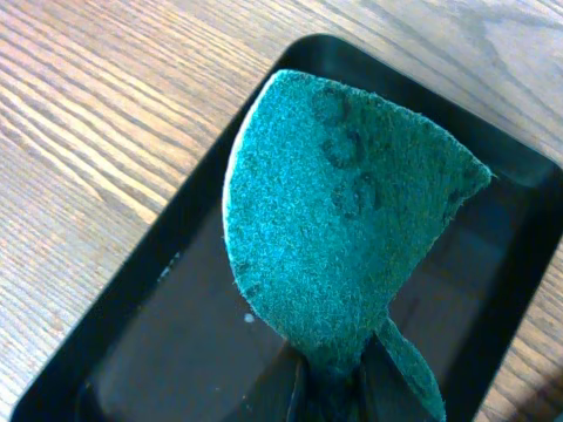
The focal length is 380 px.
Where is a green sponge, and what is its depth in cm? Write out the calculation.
Position in the image: (353, 177)
Opposite edges: (319, 375), (373, 96)
Apparent size = √((373 − 319)² + (375 − 96)²) = 284 px
Physical size ≈ 5.8 cm
Distance from the camera = focal length × physical size ÷ apparent size = 380 × 5.8 ÷ 284 = 7.8 cm
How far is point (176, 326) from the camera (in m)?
0.220
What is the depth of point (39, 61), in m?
0.261
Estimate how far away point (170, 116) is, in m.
0.255
